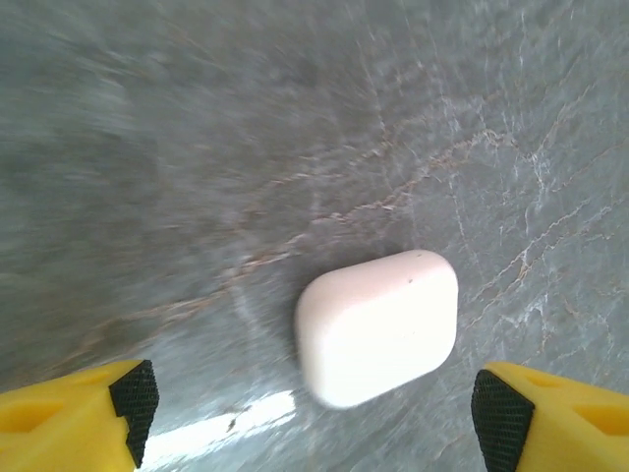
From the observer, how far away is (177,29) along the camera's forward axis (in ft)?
0.318

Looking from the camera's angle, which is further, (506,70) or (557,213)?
(557,213)

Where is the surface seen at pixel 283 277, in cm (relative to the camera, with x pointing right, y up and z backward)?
(-0.8, -1.3, -12.2)

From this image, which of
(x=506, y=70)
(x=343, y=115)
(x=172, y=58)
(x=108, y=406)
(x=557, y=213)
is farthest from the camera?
(x=557, y=213)

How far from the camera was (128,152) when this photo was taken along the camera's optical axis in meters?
0.096

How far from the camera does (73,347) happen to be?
9.6 centimetres

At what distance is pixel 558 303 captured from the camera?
0.659 ft

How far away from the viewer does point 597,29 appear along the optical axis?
7.16 inches

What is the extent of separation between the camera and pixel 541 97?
0.557ft

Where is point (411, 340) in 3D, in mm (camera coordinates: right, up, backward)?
(32, -33, -122)

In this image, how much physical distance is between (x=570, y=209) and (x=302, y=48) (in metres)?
0.161

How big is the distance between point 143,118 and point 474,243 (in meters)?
0.133

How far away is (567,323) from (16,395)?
0.783 feet

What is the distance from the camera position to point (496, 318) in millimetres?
177

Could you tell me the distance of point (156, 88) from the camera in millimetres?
97

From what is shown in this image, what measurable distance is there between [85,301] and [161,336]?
0.071ft

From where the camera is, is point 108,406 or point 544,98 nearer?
point 108,406
